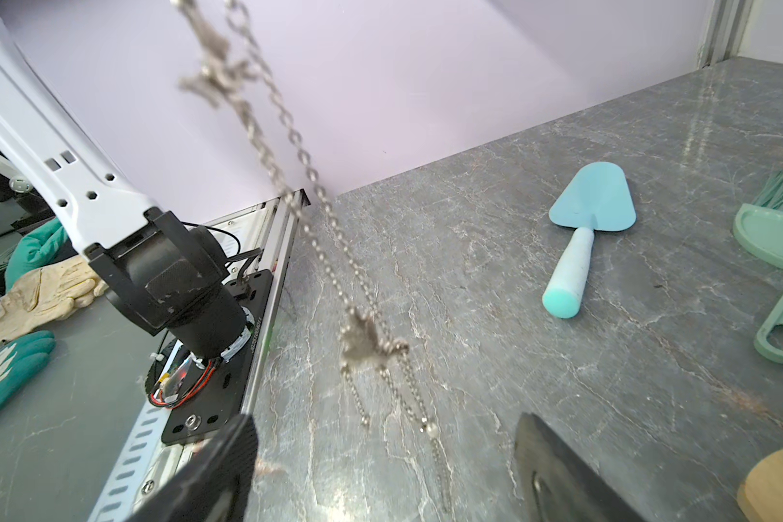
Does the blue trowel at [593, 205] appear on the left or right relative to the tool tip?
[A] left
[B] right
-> B
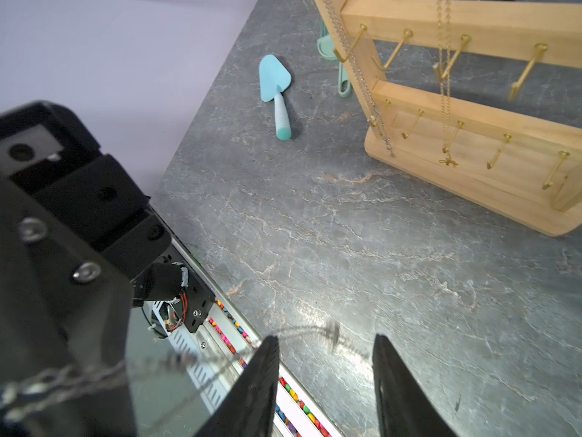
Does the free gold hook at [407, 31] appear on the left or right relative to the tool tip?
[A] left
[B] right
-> B
